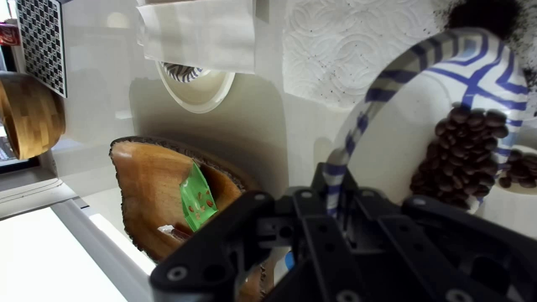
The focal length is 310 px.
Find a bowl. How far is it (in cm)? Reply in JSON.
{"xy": [32, 110], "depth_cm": 97.4}
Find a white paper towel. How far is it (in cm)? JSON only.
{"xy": [345, 35], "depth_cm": 29.9}
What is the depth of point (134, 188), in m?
0.666
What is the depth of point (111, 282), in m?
0.905
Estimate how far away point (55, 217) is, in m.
1.217
